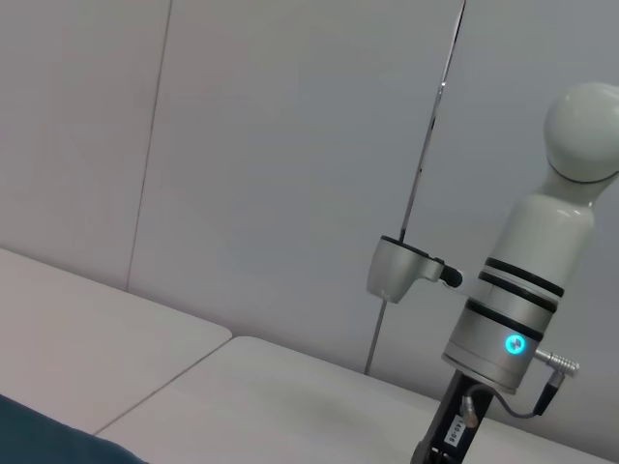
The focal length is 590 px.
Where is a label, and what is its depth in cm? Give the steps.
Pixel: (456, 429)
Edges: (450, 443), (461, 418)
Apparent size = √((461 - 450)² + (443 - 418)²) = 27 px
True size ≈ 2.2 cm
Depth = focal length · true size / apparent size = 590 · 2.2 / 27 = 48.1 cm
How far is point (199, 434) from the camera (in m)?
0.579
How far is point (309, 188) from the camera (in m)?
0.800
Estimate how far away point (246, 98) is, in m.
0.807
